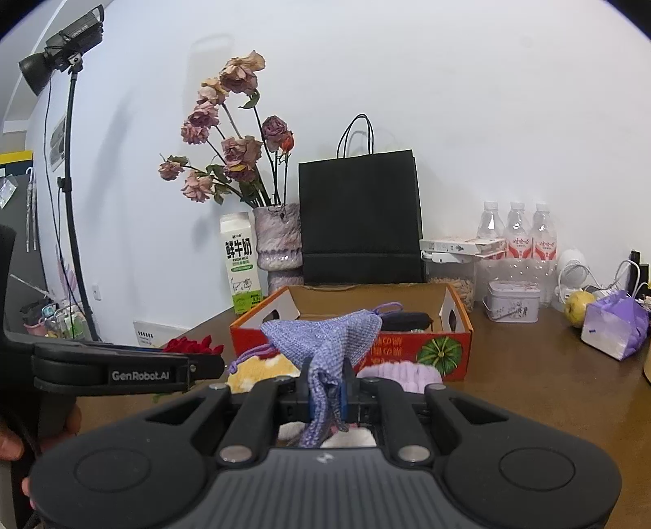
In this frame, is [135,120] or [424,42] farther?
[135,120]

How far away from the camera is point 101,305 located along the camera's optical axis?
132.5cm

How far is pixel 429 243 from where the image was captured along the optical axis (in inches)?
22.14

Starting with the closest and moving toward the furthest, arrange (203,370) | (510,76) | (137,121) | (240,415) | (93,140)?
(240,415) → (203,370) → (510,76) → (137,121) → (93,140)

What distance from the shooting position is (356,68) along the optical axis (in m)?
0.585

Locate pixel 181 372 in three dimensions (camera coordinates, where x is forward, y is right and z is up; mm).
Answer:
(154, -82, -45)

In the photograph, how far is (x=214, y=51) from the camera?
27.22 inches

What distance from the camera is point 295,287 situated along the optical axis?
2.030ft

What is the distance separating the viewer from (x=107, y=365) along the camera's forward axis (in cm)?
11.0

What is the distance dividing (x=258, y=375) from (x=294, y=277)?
15.10 inches

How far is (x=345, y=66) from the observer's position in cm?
59.2

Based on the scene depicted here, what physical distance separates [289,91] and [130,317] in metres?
1.177

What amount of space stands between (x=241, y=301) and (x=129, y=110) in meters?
1.014

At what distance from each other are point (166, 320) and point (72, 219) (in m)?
0.577

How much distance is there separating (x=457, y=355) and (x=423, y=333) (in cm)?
5.4

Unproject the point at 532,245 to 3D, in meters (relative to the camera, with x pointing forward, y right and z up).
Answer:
(0.521, 0.432, 0.100)

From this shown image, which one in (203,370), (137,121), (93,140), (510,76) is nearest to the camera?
(203,370)

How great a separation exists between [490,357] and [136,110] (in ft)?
4.580

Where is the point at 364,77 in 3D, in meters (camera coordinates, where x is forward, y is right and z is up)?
(0.587, 0.092, 0.519)

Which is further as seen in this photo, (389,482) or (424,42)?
(424,42)

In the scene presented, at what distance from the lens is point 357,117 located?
0.602 m

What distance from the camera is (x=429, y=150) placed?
59.4 cm

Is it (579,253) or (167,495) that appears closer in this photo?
(167,495)
